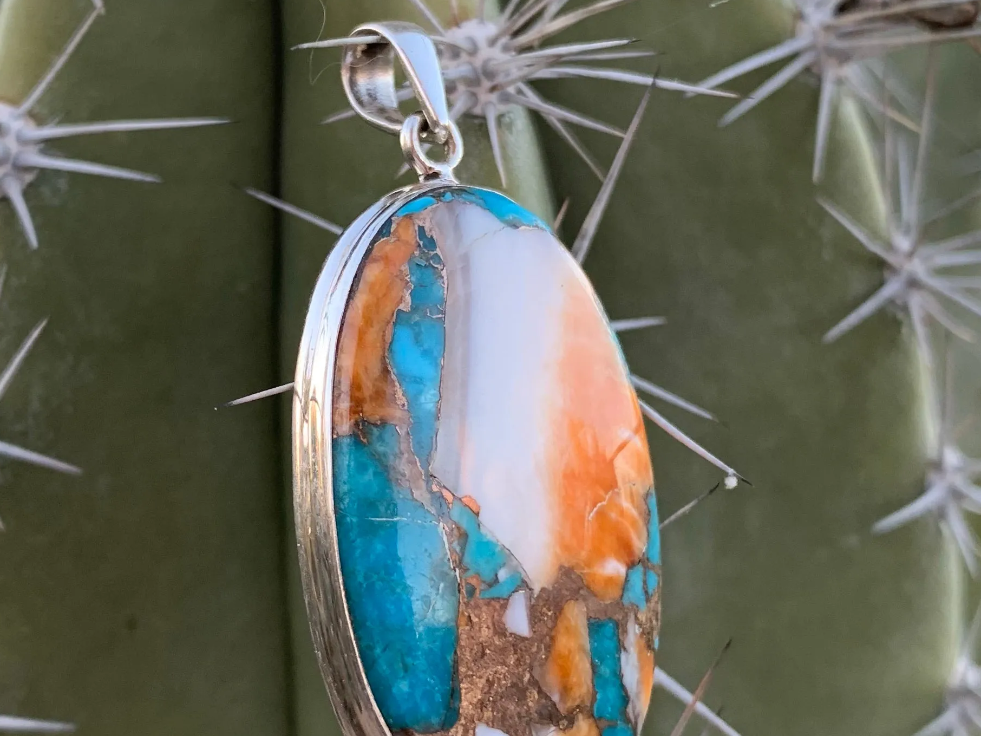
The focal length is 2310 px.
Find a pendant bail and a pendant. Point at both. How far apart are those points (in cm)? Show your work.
Pendant bail: at (383, 90), depth ~ 14.8 cm
Pendant: at (470, 496), depth ~ 14.4 cm
Difference across the image ~ 2.6 cm
Depth difference = 14.8 - 14.4 = 0.4 cm
Total distance = sqrt(difference across the image**2 + depth difference**2) = sqrt(2.6**2 + 0.4**2) = 2.6 cm
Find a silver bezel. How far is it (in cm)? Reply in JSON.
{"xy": [326, 538], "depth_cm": 14.2}
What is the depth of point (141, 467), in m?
0.162
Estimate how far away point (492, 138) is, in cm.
15.7
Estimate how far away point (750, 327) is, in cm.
17.0
